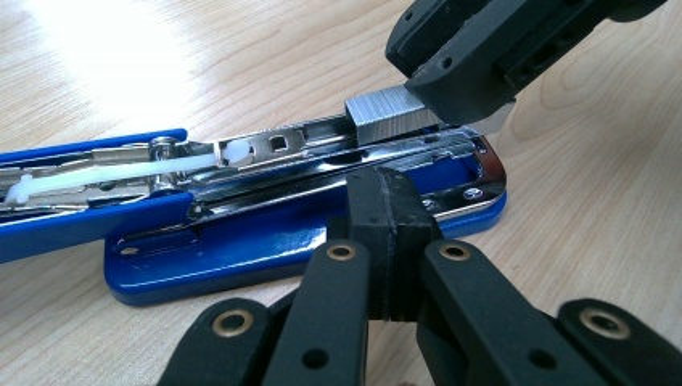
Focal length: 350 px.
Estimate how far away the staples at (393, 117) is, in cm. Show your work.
Real size ≈ 1.4 cm
Endpoints: (385, 88), (398, 134)
Apparent size = sqrt((398 - 385)^2 + (134 - 88)^2) = 48 px
Distance from the camera = focal length * real size / apparent size = 350 * 1.4 / 48 = 10.2 cm
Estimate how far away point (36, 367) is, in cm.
9.3
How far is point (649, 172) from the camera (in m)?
0.147
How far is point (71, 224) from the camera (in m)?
0.083
